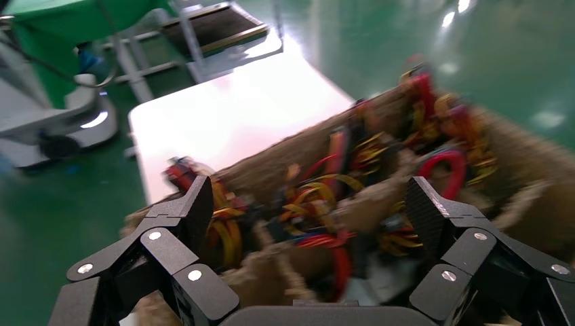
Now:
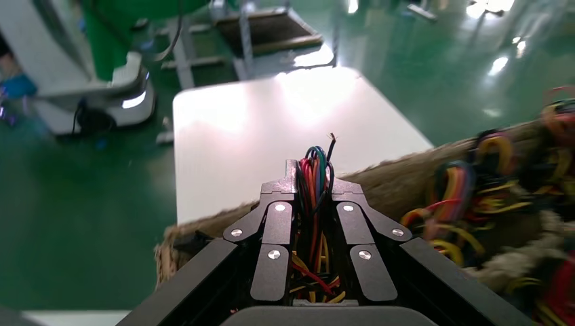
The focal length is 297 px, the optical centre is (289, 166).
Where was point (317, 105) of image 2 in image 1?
[263, 95]
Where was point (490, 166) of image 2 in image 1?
[363, 126]
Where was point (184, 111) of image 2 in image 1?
[141, 125]
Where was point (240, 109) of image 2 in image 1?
[194, 111]
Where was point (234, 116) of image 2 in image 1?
[190, 119]
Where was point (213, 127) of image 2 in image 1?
[171, 133]
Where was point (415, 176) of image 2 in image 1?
[311, 144]
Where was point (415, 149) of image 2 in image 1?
hidden
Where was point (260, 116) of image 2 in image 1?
[213, 115]
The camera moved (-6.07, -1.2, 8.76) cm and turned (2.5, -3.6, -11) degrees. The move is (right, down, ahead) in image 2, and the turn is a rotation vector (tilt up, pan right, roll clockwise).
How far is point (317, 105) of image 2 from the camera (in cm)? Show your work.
In image 1: (263, 95)
Lens distortion: small
Without the rotation = (263, 95) rotated by (-2.5, 3.6, 11) degrees = (294, 107)
Shift in x = 294 - 317 = -23 px
Pixels from centre = 294 - 289 = 5 px
Depth = (focal length * move right - pixels from centre * move ahead) / shift = (297 * (-6.07) - 5 * 8.76) / (-23) = (-1802.79 - 43.8) / (-23) = -1846.59 / (-23) = 80.3 cm
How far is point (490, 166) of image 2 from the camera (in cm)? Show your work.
In image 1: (363, 126)
Lens distortion: small
Without the rotation = (363, 126) rotated by (-2.5, 3.6, 11) degrees = (388, 155)
Shift in x = 388 - 490 = -102 px
Pixels from centre = 388 - 289 = 99 px
Depth = (focal length * move right - pixels from centre * move ahead) / shift = (297 * (-6.07) - 99 * 8.76) / (-102) = (-1802.79 - 867.24) / (-102) = -2670.03 / (-102) = 26.2 cm
